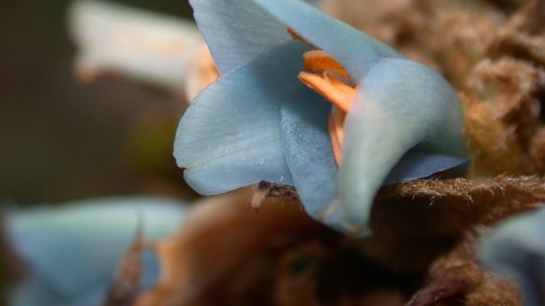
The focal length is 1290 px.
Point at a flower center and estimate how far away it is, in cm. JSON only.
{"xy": [330, 91], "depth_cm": 16.3}
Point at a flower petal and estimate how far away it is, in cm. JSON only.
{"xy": [268, 23], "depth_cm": 17.0}
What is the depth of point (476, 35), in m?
0.20
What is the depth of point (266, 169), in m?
0.17
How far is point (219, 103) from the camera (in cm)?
16.8
